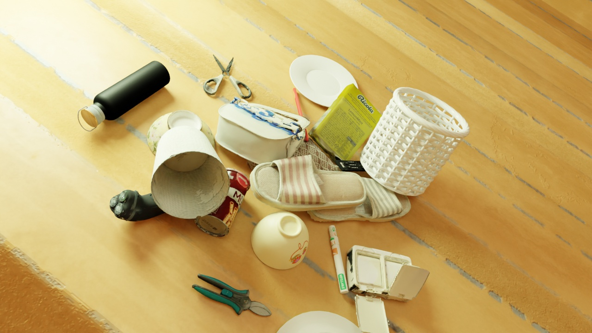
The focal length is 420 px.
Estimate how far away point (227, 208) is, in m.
0.800
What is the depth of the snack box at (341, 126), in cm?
104.9
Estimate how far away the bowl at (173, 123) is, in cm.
90.9
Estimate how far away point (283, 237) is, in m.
0.799
